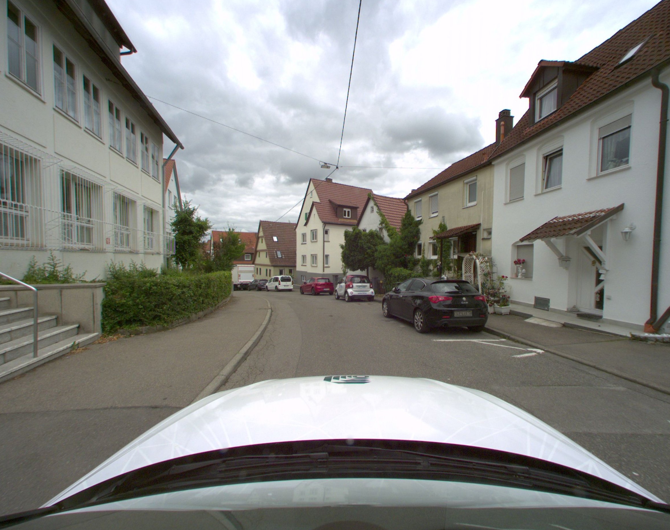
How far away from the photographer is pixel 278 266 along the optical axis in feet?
135

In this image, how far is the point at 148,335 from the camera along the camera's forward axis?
20.1 ft

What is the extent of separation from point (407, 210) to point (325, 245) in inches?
558

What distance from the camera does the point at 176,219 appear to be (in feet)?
64.2

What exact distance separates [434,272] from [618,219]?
744 cm

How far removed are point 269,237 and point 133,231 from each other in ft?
105

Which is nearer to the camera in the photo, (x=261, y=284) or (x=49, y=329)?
(x=49, y=329)

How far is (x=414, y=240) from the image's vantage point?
1752 centimetres

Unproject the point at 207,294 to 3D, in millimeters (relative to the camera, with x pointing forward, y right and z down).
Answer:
(9856, -4429, 1007)

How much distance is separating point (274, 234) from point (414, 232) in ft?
99.3

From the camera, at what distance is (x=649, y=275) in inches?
240

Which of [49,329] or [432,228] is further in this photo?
[432,228]

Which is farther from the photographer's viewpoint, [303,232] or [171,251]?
[303,232]

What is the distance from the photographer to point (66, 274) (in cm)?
736

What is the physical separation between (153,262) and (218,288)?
4008 millimetres

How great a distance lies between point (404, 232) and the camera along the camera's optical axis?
18191 mm

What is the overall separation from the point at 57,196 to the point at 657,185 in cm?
1400

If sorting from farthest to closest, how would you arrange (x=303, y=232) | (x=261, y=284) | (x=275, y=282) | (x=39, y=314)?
(x=303, y=232)
(x=261, y=284)
(x=275, y=282)
(x=39, y=314)

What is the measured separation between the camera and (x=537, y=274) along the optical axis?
930 cm

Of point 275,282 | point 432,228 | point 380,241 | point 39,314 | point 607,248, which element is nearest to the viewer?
point 39,314

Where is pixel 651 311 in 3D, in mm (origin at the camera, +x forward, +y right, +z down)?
(5983, 7076, 1036)

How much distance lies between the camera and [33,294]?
5146 millimetres

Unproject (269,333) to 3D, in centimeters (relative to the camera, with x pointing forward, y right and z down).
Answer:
(726, -168, 177)
